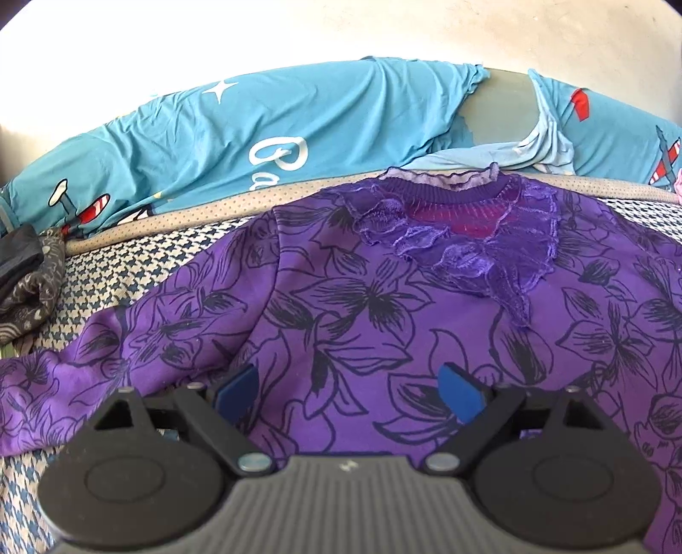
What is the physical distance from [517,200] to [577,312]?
0.17 m

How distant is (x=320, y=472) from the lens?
2.23 inches

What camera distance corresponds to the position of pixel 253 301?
0.23 meters

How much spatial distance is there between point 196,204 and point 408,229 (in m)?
0.27

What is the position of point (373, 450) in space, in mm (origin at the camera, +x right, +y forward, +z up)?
(13, 156, -85)

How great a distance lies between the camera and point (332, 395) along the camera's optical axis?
0.18m

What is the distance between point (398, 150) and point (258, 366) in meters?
0.32

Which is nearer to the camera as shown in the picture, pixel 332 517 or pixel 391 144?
pixel 332 517

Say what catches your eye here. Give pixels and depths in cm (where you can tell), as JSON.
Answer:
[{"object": "dark patterned cloth", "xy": [30, 277]}, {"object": "beige dotted band", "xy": [179, 215]}, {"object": "turquoise sheet", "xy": [307, 127], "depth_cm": 35.7}, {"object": "houndstooth-patterned cover", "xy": [141, 264], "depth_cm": 31.1}, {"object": "pale wall", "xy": [341, 33], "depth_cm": 35.1}]

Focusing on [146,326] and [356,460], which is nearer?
[356,460]

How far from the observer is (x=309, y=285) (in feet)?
0.82

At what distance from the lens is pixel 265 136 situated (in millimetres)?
359

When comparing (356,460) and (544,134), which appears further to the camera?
(544,134)

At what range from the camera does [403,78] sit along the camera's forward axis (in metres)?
0.34

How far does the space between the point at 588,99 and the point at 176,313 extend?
0.65 metres

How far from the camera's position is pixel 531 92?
0.34 meters

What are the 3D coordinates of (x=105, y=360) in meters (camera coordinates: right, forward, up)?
(-0.198, 0.198, -0.055)

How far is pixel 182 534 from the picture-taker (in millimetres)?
36
